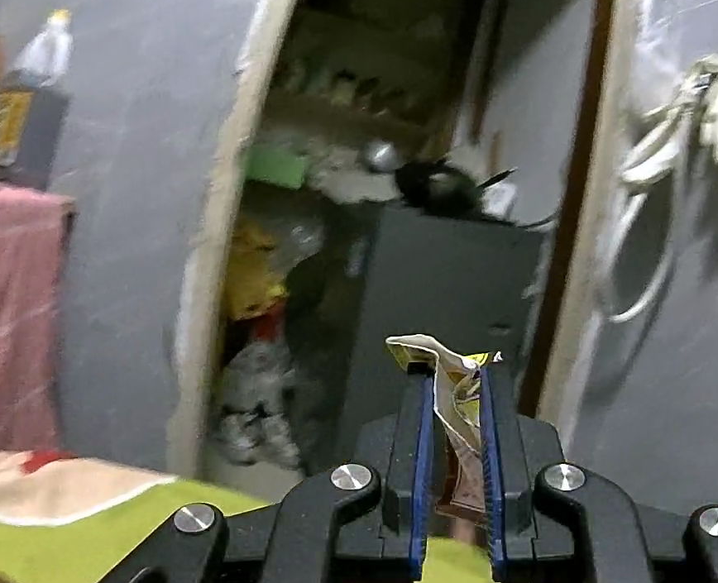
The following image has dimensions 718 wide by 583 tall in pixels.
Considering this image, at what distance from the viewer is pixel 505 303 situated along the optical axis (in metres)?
1.318

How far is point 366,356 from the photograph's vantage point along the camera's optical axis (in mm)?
1228

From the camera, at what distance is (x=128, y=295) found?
73.9cm

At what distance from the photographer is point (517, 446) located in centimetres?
8.5

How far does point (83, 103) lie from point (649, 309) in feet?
3.609

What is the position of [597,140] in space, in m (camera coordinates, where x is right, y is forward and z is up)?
(0.489, 0.934, 0.313)

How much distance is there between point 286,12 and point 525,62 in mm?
1195

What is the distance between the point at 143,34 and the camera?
0.673m

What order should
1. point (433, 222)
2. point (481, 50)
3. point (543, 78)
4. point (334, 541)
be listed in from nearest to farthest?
point (334, 541), point (433, 222), point (543, 78), point (481, 50)

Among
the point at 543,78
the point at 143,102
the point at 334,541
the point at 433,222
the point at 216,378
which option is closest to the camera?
the point at 334,541

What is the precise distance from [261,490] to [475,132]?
1550 mm

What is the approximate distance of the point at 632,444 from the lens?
2.917ft

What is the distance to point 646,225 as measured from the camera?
89.3 centimetres

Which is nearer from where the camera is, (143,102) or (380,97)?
(143,102)

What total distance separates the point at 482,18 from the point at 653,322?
5.510 ft

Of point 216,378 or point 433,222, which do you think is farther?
point 216,378

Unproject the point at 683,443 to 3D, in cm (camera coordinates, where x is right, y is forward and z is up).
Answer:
(57.5, 75.8, -29.5)

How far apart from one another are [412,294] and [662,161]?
26.18 inches

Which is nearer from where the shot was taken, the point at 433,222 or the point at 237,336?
the point at 433,222

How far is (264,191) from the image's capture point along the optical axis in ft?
6.234

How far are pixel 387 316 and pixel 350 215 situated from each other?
35.8 cm

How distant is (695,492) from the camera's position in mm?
706

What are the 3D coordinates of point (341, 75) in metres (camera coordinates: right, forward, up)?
(-0.098, 1.998, 0.898)
